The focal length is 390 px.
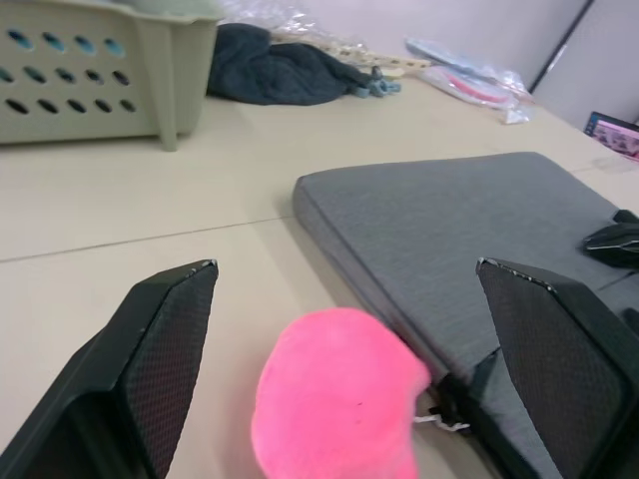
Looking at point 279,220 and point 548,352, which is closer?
point 548,352

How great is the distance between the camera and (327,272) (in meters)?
0.29

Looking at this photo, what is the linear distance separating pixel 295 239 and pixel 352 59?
0.40m

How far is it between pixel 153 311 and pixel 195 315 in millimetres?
20

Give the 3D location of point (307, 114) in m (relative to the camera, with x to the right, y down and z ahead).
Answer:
(-0.011, -0.157, 0.500)

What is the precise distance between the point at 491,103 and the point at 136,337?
79.1cm

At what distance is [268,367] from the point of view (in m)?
0.18

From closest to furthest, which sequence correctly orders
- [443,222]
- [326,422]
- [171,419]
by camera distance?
[171,419]
[326,422]
[443,222]

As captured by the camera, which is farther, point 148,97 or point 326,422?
point 148,97

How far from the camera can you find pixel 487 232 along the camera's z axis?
1.024 ft

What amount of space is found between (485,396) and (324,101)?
1.446 feet

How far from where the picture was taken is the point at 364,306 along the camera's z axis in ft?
0.84

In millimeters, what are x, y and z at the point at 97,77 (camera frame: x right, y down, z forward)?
(-160, -118, 287)

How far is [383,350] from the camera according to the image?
0.20 m

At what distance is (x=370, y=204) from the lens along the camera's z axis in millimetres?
304

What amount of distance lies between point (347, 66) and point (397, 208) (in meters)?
0.32

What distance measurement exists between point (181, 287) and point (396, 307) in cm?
17.4

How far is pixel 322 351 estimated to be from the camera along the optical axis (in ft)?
0.62

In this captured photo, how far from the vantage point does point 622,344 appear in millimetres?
60

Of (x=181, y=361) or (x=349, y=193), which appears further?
(x=349, y=193)

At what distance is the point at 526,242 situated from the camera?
1.048ft

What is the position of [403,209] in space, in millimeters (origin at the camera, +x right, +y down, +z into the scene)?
(69, -22, 309)

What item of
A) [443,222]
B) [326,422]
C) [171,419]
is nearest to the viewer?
[171,419]
